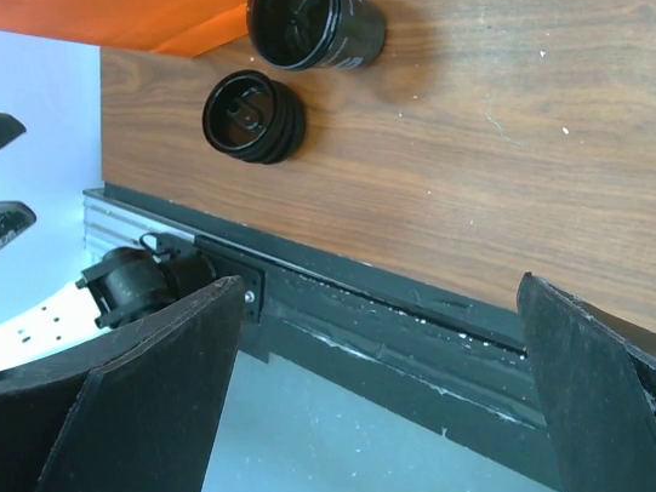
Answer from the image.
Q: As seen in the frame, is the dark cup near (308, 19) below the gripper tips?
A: no
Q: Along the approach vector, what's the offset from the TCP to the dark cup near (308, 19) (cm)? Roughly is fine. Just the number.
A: 34
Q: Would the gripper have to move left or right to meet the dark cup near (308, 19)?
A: left
